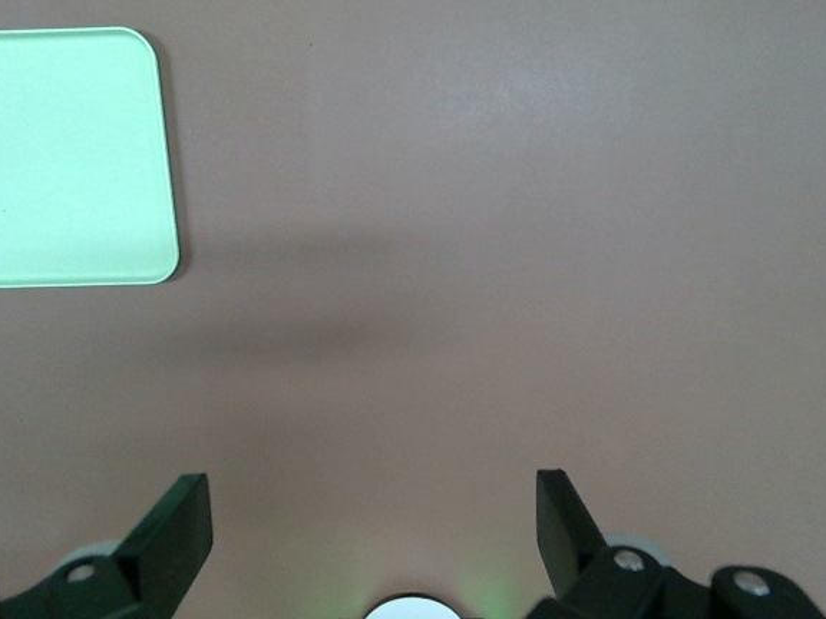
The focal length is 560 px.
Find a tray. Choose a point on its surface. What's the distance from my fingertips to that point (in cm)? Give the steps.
Where the fingertips would meet: pixel (374, 479), depth ≈ 16.4 cm
Tray: pixel (60, 202), depth ≈ 59.6 cm
Ahead = object depth − fingertip depth = 59.6 − 16.4 = 43.2 cm
Right of the fingertips ≈ -36.8 cm
Down from the fingertips ≈ -14.1 cm
Total distance = √(ahead² + right² + down²) = √(43.2² + (-36.8)² + (-14.1)²) = 58.5 cm
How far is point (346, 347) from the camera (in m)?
0.629
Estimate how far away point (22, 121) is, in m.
0.579
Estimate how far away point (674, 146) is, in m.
0.575
